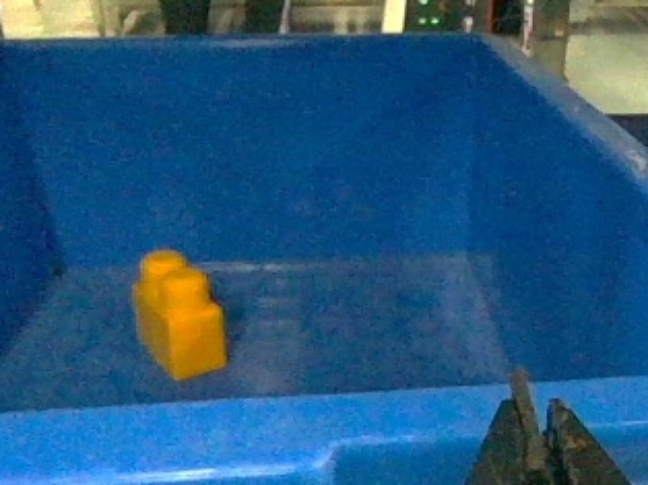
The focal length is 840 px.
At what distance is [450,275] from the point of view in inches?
23.69

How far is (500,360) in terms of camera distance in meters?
0.497

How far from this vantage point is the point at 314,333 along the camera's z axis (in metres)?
0.544

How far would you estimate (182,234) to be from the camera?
645 mm

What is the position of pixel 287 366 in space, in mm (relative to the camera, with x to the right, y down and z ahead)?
(-19, 74, 512)

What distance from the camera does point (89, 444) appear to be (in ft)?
0.492

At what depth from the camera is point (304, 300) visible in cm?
58.8

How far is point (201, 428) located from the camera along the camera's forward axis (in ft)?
0.499

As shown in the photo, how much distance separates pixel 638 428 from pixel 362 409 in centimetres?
5.0

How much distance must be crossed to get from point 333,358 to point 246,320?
76 mm

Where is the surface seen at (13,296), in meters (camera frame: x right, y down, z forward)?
(-0.196, 0.035, 0.581)

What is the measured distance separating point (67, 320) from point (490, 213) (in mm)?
286

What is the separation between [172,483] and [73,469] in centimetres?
1.6

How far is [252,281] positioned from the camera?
61.7 centimetres

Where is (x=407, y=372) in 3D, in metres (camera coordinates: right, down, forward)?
(0.051, 0.077, 0.495)

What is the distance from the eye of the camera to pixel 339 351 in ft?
1.715

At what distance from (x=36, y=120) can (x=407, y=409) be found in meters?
0.529
